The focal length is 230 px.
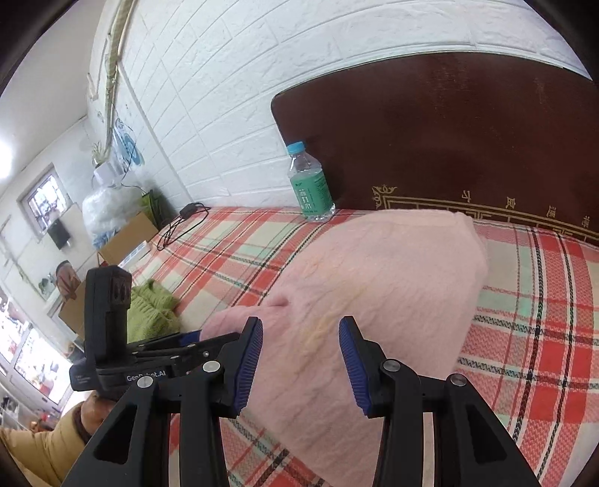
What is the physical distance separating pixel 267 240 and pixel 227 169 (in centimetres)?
31.6

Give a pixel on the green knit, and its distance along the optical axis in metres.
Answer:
(152, 311), 0.335 metres

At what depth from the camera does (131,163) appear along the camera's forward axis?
3.520 feet

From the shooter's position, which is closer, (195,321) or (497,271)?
(497,271)

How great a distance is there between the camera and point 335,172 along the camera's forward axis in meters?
0.402

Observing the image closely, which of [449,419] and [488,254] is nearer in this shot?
[449,419]

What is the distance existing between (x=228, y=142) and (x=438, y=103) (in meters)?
0.505

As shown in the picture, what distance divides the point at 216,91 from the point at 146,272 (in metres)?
0.577

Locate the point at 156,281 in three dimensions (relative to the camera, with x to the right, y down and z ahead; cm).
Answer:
(-38.0, 5.1, 52.2)

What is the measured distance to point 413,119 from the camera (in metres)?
0.251

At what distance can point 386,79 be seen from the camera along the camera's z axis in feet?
0.750

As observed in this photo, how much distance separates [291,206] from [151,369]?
50.0 cm

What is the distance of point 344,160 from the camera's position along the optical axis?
0.372 m

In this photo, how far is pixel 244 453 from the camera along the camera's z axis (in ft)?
0.552

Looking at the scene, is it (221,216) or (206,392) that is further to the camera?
(221,216)

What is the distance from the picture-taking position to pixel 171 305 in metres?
0.397

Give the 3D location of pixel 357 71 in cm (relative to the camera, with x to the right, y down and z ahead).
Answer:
(8.1, -27.5, 24.2)

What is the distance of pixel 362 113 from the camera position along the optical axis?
289 millimetres
